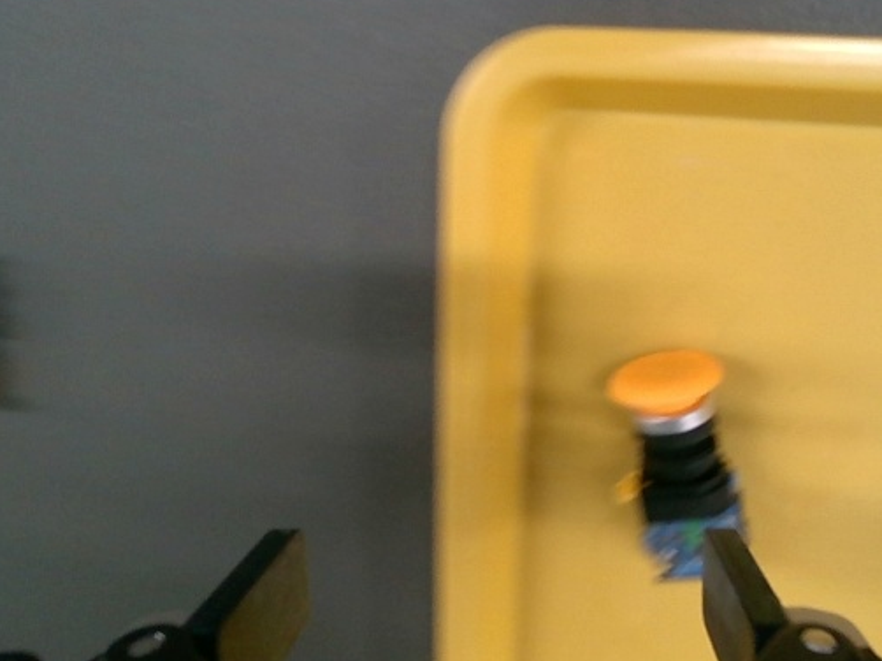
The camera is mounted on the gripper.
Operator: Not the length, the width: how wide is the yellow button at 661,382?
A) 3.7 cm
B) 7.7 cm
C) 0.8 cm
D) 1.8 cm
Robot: A) 3.7 cm
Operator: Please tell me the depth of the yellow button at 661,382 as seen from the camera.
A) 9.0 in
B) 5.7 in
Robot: A) 9.0 in
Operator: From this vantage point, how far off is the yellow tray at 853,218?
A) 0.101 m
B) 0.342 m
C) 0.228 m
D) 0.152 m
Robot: C) 0.228 m
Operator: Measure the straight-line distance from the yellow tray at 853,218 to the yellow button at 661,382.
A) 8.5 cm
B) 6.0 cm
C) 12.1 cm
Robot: A) 8.5 cm
